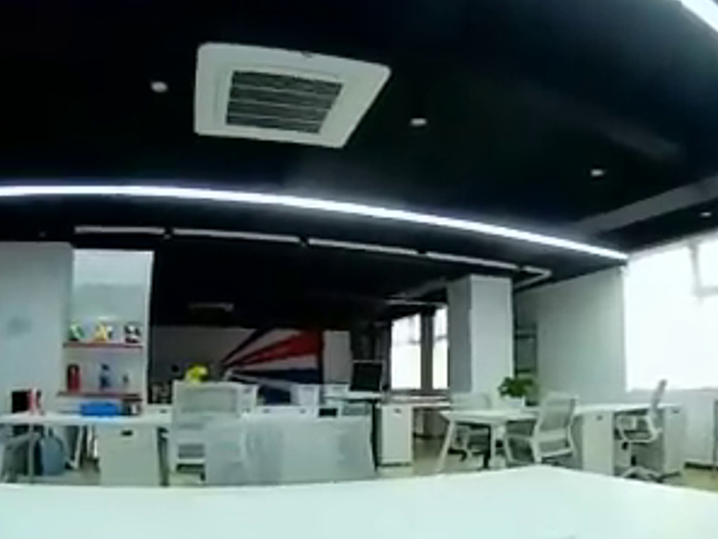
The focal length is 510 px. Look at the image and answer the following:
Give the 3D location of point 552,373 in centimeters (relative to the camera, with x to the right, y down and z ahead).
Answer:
(253.7, 132.6, 626.7)

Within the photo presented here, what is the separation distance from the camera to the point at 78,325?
3644mm

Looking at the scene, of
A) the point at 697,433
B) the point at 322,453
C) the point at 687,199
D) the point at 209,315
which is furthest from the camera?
the point at 209,315

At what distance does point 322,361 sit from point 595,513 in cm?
506.8

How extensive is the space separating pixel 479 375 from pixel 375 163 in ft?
10.008

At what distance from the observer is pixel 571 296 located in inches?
242.79

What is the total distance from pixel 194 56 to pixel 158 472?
7.866 feet

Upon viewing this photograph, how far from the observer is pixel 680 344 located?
470.2 cm

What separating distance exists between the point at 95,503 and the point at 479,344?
210.62 inches

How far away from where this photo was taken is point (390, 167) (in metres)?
3.790

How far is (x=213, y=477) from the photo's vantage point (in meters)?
1.135

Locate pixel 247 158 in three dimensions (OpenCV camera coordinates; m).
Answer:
(-0.804, -0.815, 3.582)

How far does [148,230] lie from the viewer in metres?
5.120

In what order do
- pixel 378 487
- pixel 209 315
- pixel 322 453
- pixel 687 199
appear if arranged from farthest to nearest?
pixel 209 315
pixel 687 199
pixel 322 453
pixel 378 487

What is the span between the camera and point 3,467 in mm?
2713

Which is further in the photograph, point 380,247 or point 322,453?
point 380,247

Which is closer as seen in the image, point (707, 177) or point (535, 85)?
point (535, 85)

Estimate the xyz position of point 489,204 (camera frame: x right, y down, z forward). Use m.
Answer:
(1.144, -0.599, 4.428)

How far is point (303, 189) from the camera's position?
13.621 feet

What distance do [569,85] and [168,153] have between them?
2653 mm

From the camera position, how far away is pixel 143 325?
152.81 inches

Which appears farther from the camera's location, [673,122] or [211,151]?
[211,151]

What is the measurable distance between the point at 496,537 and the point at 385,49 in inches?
92.92
